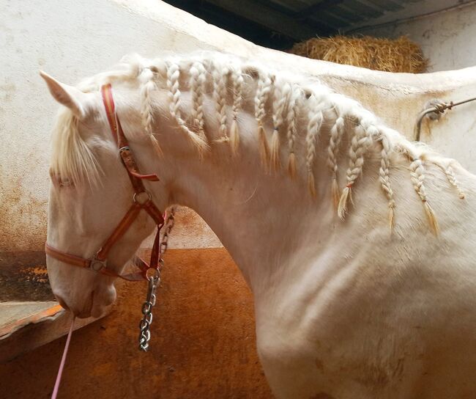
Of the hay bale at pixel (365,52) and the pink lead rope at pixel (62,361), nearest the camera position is the pink lead rope.
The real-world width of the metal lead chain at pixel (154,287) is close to 0.02 metres.
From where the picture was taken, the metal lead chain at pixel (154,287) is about 1.53 metres away.
